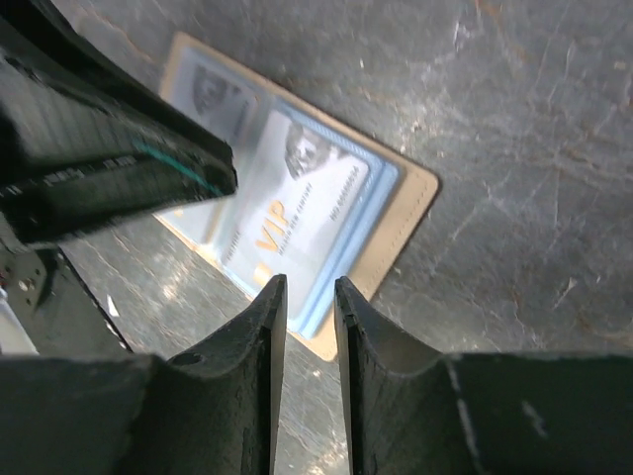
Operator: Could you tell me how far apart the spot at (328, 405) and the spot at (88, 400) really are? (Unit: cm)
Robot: 18.5 centimetres
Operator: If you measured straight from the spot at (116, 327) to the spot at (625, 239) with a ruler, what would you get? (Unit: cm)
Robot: 31.1 centimetres
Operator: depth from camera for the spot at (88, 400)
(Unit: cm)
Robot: 3.2 centimetres
